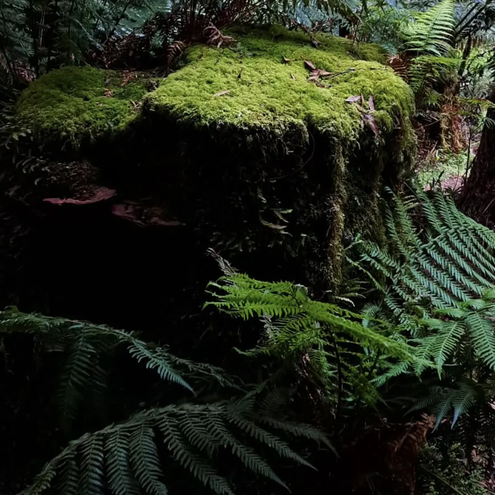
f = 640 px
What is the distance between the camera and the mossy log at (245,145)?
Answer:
1536 millimeters
